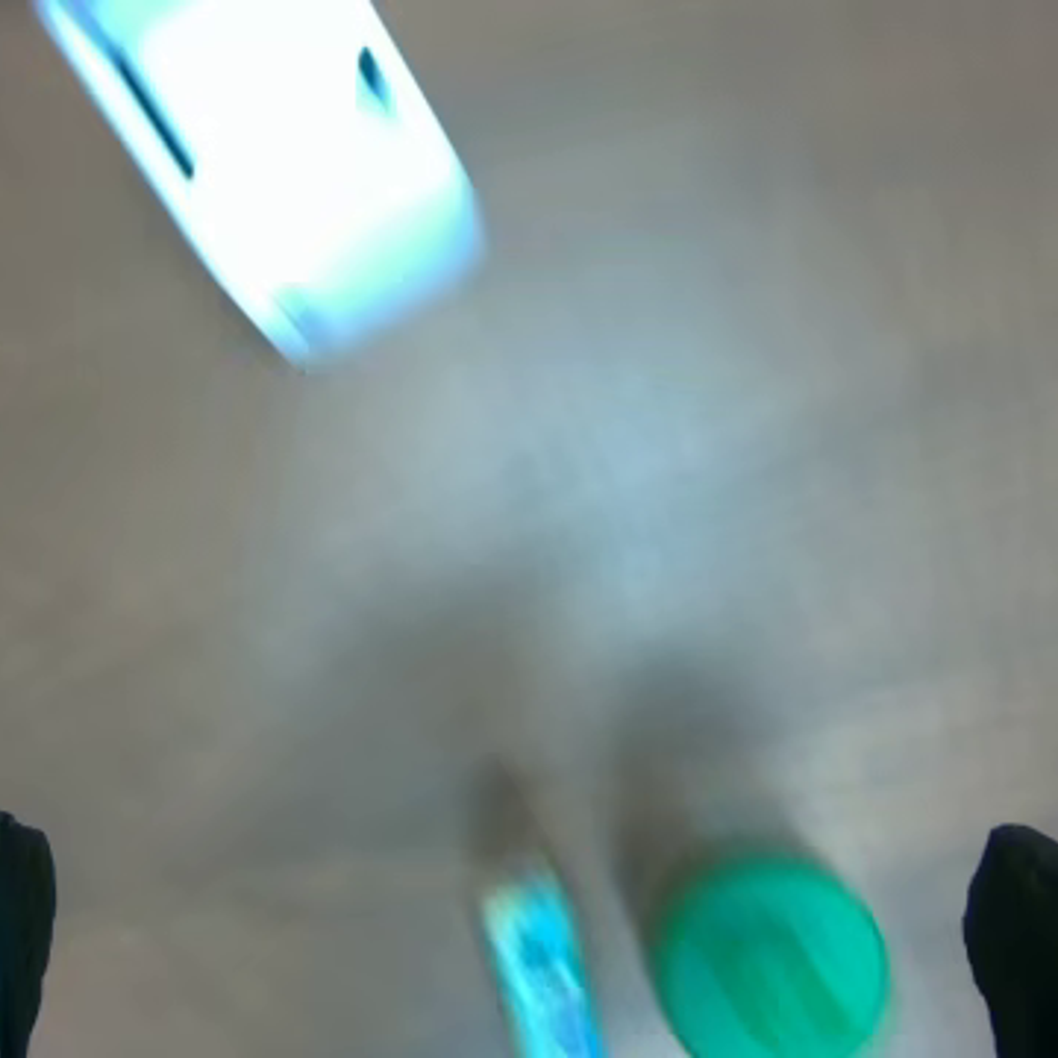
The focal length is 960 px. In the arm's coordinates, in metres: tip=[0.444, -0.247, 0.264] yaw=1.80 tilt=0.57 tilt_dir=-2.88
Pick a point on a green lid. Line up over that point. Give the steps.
Green lid: pixel (768, 938)
Going straight down, the gripper lands at: (507, 700)
Error right in the image ≈ 0.076 m
Error up in the image ≈ -0.062 m
Image right, in the arm's axes = (cos(yaw), sin(yaw)) = (cos(1.80), sin(1.80)) = (-0.227, 0.974)
Image up, in the arm's axes = (-sin(yaw), cos(yaw)) = (-0.974, -0.227)
Move = error right × image right + error up × image up = 0.076 × (-0.227, 0.974) + (-0.062) × (-0.974, -0.227) = (0.043, 0.088) m
Target = tip + move = (0.444, -0.247) + (0.043, 0.088) = (0.487, -0.159) m
Length of the move = √(0.043² + 0.088²) = 0.098 m
Lined up already (within 0.02 m)? 0.098 ≥ 0.02, so no
